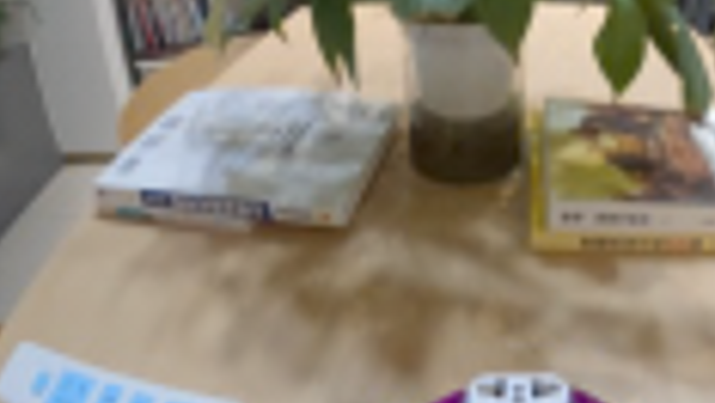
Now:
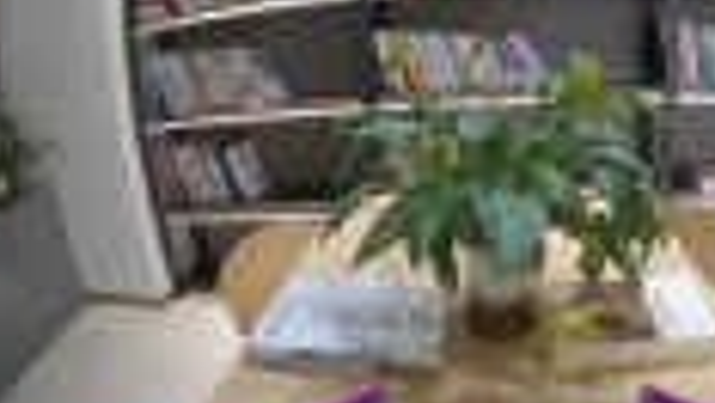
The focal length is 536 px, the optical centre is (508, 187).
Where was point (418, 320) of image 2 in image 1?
[331, 146]
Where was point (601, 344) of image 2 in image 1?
[626, 204]
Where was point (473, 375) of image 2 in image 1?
[402, 241]
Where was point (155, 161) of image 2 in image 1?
[130, 4]
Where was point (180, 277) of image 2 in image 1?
hidden
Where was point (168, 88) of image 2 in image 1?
out of view
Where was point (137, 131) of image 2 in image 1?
out of view
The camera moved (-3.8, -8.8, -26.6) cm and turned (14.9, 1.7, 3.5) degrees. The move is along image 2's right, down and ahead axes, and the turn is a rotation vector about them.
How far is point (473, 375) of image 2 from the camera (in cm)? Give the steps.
Same point in image 1: (402, 241)
Lens distortion: too large to triangulate
Depth by eye ~ 60.8 cm
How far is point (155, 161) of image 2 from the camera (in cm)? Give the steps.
Same point in image 1: (130, 4)
Lens distortion: too large to triangulate
Depth by eye ~ 201.8 cm
